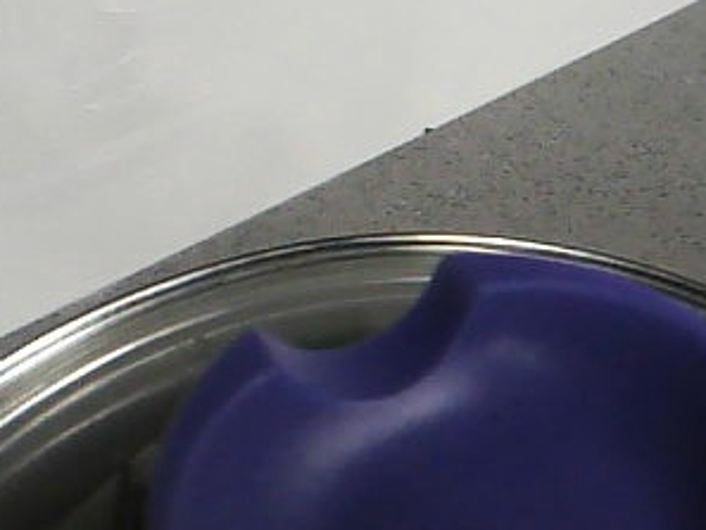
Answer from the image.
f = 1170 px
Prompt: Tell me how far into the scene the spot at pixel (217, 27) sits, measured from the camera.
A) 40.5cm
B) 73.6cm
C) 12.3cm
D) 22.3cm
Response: A)

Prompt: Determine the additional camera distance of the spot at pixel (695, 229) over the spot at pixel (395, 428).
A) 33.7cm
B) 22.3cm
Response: A)

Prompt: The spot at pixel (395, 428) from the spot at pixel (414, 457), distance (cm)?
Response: 0.3cm

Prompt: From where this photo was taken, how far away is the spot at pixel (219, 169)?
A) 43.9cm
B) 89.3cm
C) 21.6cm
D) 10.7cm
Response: A)

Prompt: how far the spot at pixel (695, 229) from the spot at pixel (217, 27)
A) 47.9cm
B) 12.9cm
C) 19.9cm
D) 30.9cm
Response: C)

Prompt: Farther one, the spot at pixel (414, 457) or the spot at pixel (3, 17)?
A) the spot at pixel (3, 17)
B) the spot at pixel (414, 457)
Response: A)

